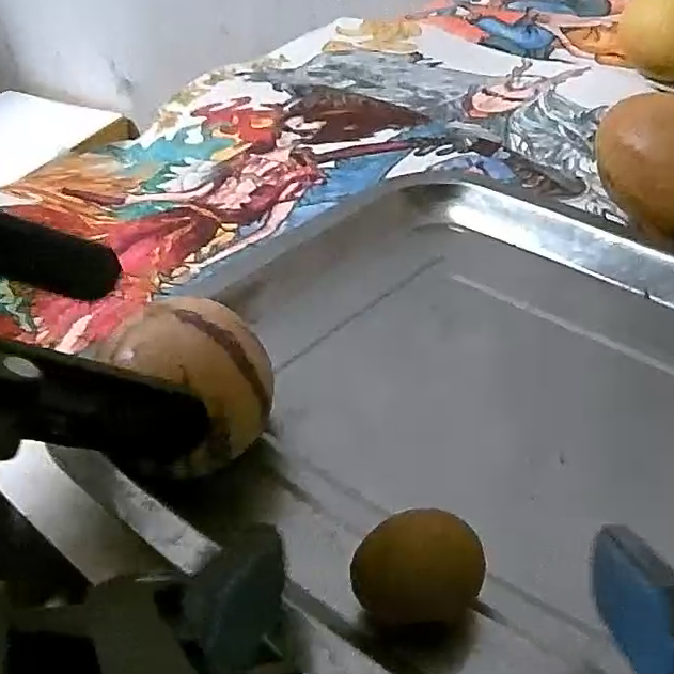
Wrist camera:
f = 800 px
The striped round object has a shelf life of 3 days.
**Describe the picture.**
Black gripper jaws are at a striped round object by a metal tray, with other rounded brown and yellow objects nearby and a colourful illustrated cloth or sheet behind.

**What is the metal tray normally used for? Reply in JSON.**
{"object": "metal tray", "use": "holding or carrying items"}

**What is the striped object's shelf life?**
Its shelf life is 3 days.

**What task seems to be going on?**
A robot seems to be moving a striped round object onto or off a metal tray.

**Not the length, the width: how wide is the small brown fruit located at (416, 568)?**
0.030 metres.

